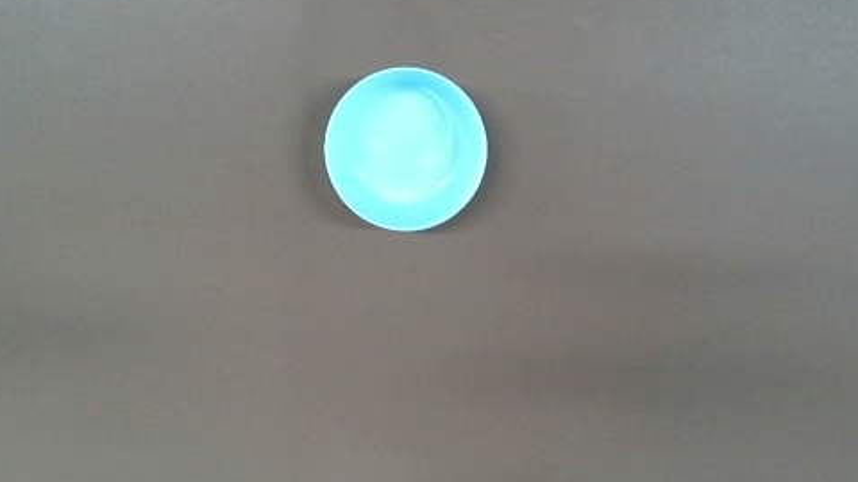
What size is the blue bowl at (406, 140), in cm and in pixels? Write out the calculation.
Real span ≈ 12.3 cm
Edges: (406, 68), (406, 231)
Span in the image = 231 − 68 = 163 px
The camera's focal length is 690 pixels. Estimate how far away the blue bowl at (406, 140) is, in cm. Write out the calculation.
Depth = focal length × real span ÷ span in the image = 690 × 12.3 ÷ 163 = 52.1 cm
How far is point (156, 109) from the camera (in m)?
0.538
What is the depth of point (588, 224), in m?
0.578
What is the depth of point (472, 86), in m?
0.543
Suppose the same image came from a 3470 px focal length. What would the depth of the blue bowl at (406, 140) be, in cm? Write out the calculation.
Depth = focal length × real span ÷ span in the image = 3470 × 12.3 ÷ 163 = 261.8 cm
